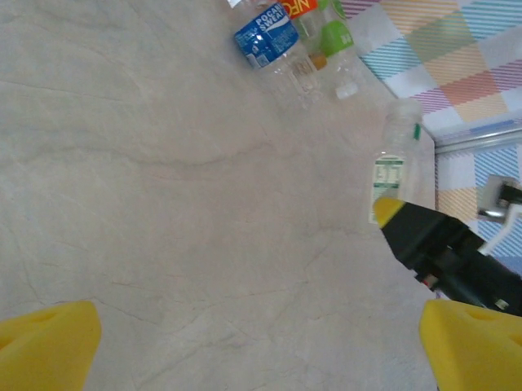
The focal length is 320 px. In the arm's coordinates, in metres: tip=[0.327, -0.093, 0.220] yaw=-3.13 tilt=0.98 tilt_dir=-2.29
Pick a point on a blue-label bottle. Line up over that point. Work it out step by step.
Blue-label bottle: at (267, 37)
Spot straight below the gripper: (65, 286)
Offset right in the picture ~ 0.155 m
Offset up in the picture ~ 0.261 m
Picture right, in the arm's axes = (cos(yaw), sin(yaw)) = (cos(-3.13), sin(-3.13)) = (-1.000, -0.012)
Picture up, in the arm's axes = (-sin(yaw), cos(yaw)) = (0.012, -1.000)
Move = offset right * picture right + offset up * picture up = 0.155 * (-1.000, -0.012) + 0.261 * (0.012, -1.000) = (-0.152, -0.263) m
Target = tip + move = (0.327, -0.093) + (-0.152, -0.263) = (0.175, -0.356) m
Distance to move = sqrt((-0.152)**2 + (-0.263)**2) = 0.304 m
Lined up before the move (within 0.02 m)? 0.304 >= 0.02, so no
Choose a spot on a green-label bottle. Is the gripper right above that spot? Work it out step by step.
Green-label bottle: at (333, 34)
Spot straight below the gripper: (65, 286)
Offset right in the picture ~ 0.277 m
Offset up in the picture ~ 0.327 m
Picture right, in the arm's axes = (cos(yaw), sin(yaw)) = (cos(-3.13), sin(-3.13)) = (-1.000, -0.012)
Picture up, in the arm's axes = (-sin(yaw), cos(yaw)) = (0.012, -1.000)
Move = offset right * picture right + offset up * picture up = 0.277 * (-1.000, -0.012) + 0.327 * (0.012, -1.000) = (-0.273, -0.330) m
Target = tip + move = (0.327, -0.093) + (-0.273, -0.330) = (0.054, -0.423) m
Distance to move = sqrt((-0.273)**2 + (-0.330)**2) = 0.428 m
Lined up (within 0.02 m)? 0.428 >= 0.02, so no
